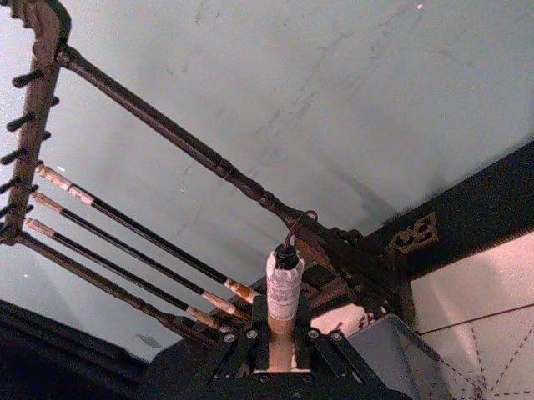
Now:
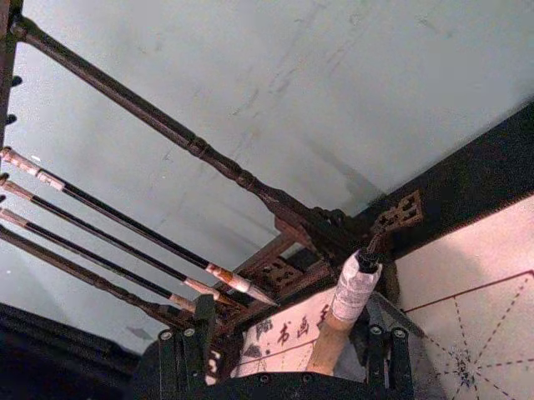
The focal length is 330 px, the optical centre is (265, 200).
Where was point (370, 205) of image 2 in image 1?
[385, 224]
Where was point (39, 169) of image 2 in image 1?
[71, 184]
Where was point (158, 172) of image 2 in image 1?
[177, 185]
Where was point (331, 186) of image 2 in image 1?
[347, 204]
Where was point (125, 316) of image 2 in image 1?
[136, 323]
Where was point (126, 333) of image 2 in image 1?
[136, 341]
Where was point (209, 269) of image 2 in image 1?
[227, 284]
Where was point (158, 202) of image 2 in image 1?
[176, 214]
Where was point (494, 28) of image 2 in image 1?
[513, 59]
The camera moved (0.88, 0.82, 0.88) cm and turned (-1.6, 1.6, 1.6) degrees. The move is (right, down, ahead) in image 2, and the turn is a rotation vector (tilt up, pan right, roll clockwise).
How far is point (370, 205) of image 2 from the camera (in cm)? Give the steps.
Same point in image 1: (385, 224)
Lens distortion: small
Corrected for the turn = (385, 224) rotated by (1.6, -1.6, -1.6) degrees = (375, 211)
Shift in y = 211 - 205 = 6 px, too small to triangulate
Depth ≈ 38.7 cm
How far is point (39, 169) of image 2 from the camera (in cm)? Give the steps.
Same point in image 1: (71, 184)
Lens distortion: small
Corrected for the turn = (71, 184) rotated by (1.6, -1.6, -1.6) degrees = (58, 180)
Shift in x = 58 - 39 = 19 px
Pixels from centre = 58 - 265 = -207 px
Depth = (focal length · move right - pixels from centre · move ahead) / shift = (330 · 0.88 - (-207) · 0.88) / 19 = (290.4 - (-182.16)) / 19 = 472.56 / 19 = 24.9 cm
